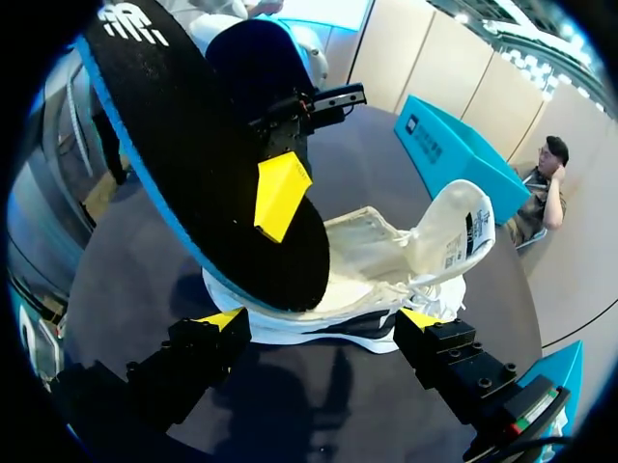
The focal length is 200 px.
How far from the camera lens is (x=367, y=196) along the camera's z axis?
1.113ft

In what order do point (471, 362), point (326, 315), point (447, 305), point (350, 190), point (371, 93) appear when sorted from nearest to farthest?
point (471, 362)
point (326, 315)
point (447, 305)
point (350, 190)
point (371, 93)

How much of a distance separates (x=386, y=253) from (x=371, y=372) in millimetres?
134

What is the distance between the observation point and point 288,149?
0.091 meters

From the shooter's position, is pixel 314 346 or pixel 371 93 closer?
pixel 314 346

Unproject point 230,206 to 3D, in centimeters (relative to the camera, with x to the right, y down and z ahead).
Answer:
(-3.3, -1.1, 6.7)

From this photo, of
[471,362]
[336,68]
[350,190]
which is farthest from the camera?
[336,68]

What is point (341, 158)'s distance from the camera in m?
0.392

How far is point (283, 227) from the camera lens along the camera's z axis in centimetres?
9.5

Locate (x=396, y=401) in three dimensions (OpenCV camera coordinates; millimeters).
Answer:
(82, 185, 162)

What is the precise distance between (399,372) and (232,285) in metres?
0.218

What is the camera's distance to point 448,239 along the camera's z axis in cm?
13.3

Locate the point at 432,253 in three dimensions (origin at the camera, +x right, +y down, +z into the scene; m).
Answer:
(0.088, 0.013, 0.148)

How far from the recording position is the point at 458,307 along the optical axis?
0.197 meters

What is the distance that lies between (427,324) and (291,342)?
144mm

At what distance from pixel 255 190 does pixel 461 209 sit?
133 mm

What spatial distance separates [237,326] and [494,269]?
47.1 centimetres

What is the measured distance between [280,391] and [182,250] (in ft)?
0.655

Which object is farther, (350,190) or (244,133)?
(350,190)

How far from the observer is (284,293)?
92 mm

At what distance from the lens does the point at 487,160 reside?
463mm

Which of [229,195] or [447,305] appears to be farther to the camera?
[447,305]

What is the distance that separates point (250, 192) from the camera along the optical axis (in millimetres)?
82
